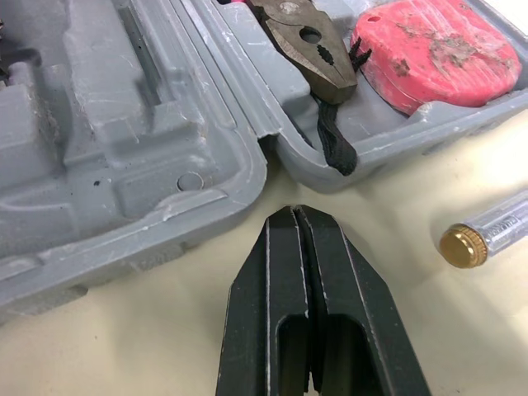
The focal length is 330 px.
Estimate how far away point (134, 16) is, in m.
0.121
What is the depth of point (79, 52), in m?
0.103
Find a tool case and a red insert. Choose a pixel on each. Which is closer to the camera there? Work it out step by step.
Tool case: at (140, 105), depth ≈ 9.8 cm
Red insert: at (437, 51), depth ≈ 11.8 cm
Comparison: 9.8 < 11.8
Closer to the camera: tool case
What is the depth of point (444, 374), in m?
0.087
